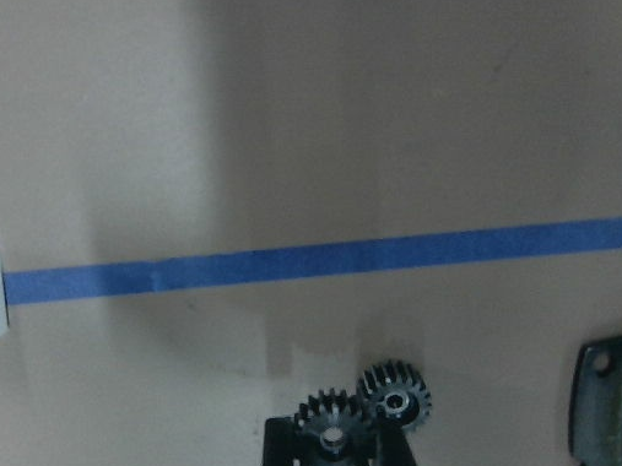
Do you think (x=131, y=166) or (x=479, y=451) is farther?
(x=479, y=451)

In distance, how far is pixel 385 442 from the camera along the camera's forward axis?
0.141 metres

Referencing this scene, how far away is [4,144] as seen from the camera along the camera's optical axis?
0.492ft

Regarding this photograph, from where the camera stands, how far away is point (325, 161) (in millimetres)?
159

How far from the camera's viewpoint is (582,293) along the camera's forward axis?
17.7cm

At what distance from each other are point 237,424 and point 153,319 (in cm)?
4.4

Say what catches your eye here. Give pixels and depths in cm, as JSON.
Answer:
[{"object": "small dark bearing gear", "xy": [334, 435], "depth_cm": 15.3}]

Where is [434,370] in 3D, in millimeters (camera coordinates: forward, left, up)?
(180, -39, -44)

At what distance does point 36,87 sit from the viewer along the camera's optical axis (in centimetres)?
14.7

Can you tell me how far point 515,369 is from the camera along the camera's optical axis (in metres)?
0.182

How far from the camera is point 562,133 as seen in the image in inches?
6.43

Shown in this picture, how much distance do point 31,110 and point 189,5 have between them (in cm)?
5.0

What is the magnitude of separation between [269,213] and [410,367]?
65 mm

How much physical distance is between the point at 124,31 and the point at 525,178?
117mm

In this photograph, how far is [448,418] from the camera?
0.185 meters

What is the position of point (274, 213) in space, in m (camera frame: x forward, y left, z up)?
(0.162, 0.011, 0.005)
